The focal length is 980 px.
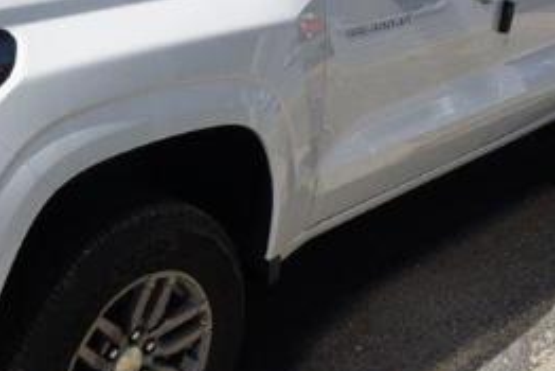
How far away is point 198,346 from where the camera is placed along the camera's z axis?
2626mm

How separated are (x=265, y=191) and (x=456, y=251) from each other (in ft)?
6.72

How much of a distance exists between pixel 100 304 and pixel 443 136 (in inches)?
65.4

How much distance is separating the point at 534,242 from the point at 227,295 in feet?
8.09

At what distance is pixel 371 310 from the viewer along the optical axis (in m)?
3.85

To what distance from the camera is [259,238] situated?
2.74 metres

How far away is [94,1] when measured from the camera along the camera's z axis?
6.89 ft

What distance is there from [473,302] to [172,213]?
2.02 metres

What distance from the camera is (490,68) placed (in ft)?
12.2

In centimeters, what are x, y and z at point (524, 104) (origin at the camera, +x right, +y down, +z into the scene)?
(97, -32, 408)

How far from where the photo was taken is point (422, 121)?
10.9 feet

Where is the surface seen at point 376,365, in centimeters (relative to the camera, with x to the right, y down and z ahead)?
(32, 61, 345)

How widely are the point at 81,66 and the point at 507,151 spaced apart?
4.30 m

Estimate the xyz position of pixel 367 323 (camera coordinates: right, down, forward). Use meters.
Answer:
(0.32, 0.51, 3.74)

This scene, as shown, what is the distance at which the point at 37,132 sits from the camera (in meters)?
1.89

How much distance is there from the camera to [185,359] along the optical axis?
2613 millimetres

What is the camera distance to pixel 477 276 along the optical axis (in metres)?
4.28
